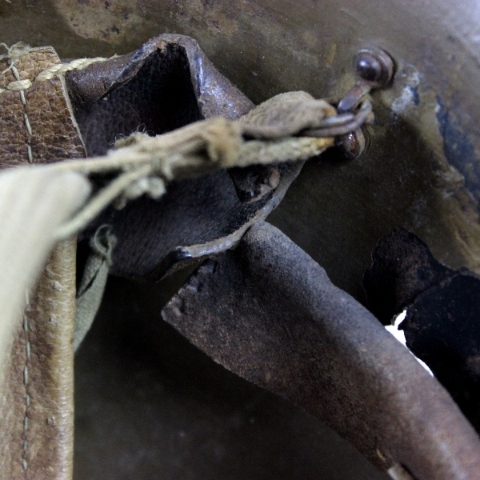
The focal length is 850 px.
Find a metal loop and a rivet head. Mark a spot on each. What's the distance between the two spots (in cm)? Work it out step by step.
Metal loop: at (342, 122), depth ≈ 18.9 cm
Rivet head: at (374, 66), depth ≈ 19.3 cm
Difference across the image ≈ 1.6 cm
Depth difference = 19.3 − 18.9 = 0.4 cm
Total distance = √(difference across the image² + depth difference²) = √(1.6² + 0.4²) = 1.6 cm
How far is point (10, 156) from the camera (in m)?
0.214
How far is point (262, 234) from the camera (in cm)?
20.9
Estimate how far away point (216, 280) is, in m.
0.217
